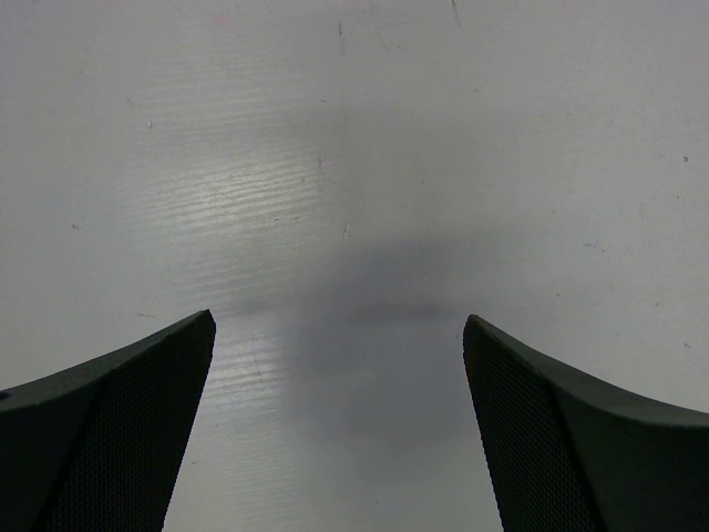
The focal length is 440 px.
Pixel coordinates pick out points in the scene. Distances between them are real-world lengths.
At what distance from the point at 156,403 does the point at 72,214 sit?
0.535ft

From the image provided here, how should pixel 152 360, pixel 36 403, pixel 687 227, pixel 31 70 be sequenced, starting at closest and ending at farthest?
pixel 36 403 < pixel 152 360 < pixel 31 70 < pixel 687 227

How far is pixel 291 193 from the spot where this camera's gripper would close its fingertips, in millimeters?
105

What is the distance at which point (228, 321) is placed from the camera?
23.5 cm

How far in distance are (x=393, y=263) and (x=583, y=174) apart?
0.121m

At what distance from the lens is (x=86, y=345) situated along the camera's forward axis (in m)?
0.229

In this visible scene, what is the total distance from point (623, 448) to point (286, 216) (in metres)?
0.197

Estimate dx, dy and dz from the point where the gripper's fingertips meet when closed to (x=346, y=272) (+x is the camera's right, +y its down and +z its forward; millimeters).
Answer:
(2, -16, 90)

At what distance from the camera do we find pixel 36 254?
22.3cm

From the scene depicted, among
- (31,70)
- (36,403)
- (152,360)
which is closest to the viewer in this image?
(36,403)

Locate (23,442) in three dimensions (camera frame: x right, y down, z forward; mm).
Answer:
(-50, 27, 66)

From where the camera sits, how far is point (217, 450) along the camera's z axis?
9.47 inches

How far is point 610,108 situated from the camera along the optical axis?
24.6 cm

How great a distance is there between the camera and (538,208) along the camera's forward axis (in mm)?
246

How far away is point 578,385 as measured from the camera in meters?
0.085

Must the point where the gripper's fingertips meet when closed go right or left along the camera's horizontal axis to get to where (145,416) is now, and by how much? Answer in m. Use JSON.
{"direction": "left", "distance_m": 0.043}

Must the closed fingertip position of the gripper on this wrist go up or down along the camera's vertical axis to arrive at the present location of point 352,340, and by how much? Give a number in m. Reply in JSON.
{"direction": "down", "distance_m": 0.022}

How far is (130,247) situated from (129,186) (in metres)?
0.032

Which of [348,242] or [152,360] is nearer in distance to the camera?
[152,360]

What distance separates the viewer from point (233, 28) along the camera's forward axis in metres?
0.223

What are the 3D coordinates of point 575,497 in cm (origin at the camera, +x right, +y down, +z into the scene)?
(3.7, 3.8, 7.1)

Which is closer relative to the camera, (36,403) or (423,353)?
(36,403)

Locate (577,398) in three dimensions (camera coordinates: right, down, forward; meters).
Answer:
(0.040, 0.023, 0.077)

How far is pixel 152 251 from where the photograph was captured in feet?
0.750

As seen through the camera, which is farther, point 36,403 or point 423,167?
point 423,167

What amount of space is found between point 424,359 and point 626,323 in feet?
0.409

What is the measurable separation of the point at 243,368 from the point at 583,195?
0.216 metres
